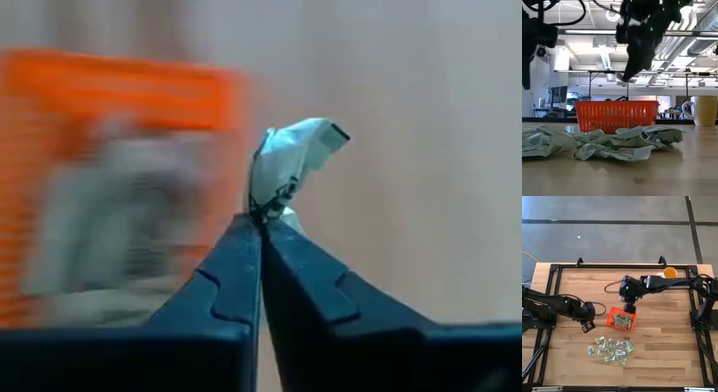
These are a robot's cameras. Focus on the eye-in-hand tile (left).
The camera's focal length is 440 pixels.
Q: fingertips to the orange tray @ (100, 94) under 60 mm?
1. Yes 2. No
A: 2. No
